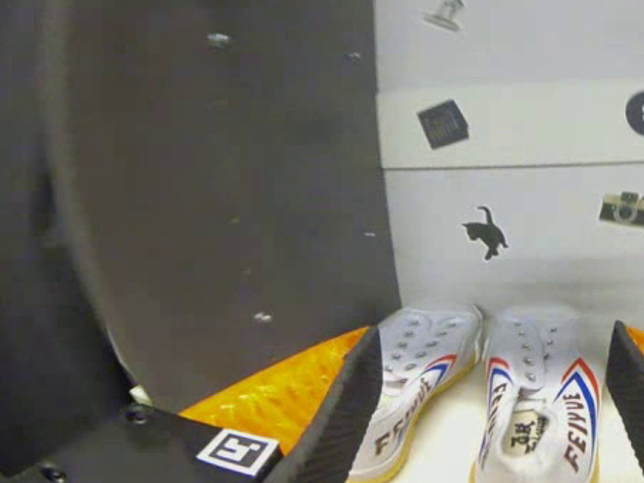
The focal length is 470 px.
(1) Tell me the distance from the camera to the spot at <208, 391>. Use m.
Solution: 0.216m.
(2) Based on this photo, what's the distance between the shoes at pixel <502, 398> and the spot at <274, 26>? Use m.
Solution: 0.278m.
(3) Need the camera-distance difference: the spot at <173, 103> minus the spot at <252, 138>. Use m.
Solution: -0.050m.
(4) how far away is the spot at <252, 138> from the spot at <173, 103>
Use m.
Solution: 0.060m.
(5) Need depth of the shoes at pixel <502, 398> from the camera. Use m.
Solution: 0.245m.
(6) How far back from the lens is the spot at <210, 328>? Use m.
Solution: 0.221m.
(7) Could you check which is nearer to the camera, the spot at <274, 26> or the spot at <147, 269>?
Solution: The spot at <147, 269>.
